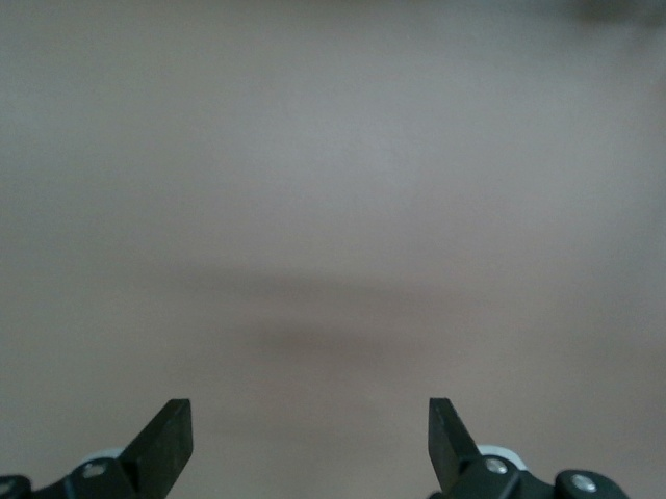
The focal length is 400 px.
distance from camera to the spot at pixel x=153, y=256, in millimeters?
Its depth is about 573 mm.
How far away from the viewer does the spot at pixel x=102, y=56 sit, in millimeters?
Roughly 544 mm from the viewpoint.
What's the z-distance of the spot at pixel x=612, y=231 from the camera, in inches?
Around 22.6 in.
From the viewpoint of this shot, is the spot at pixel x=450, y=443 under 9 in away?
Yes.
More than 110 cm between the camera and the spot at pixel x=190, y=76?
No.
